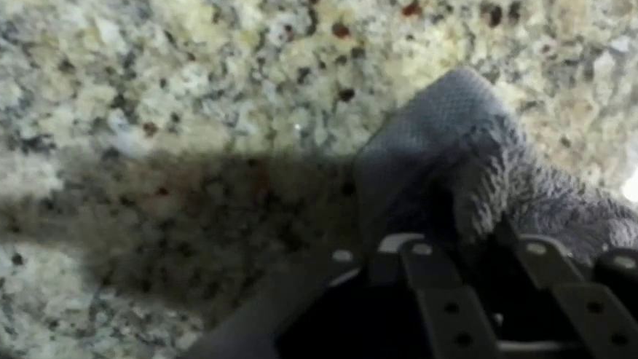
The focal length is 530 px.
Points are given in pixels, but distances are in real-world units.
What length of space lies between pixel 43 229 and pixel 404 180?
4.13 inches

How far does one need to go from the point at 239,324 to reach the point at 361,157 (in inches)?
3.16

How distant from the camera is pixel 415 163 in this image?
0.155 meters

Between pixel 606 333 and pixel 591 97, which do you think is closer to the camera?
pixel 606 333

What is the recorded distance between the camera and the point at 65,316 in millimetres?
175

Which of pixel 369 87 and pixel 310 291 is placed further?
pixel 369 87

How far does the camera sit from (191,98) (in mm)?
153

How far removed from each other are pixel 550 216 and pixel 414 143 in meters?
0.045

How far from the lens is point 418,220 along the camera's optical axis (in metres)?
0.152

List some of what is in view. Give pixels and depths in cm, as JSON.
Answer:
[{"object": "speckled granite counter", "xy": [246, 45], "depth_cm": 15.0}]

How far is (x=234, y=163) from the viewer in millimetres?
164

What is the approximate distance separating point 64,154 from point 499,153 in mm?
119

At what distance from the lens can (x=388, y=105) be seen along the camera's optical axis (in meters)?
0.166

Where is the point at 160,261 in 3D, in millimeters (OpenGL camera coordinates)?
(-49, -26, -173)

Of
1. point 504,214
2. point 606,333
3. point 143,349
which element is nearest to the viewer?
point 606,333

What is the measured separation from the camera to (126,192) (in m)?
0.161

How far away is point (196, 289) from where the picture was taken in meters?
0.180

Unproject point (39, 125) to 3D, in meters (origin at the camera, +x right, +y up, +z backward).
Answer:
(-0.073, 0.014, -0.148)
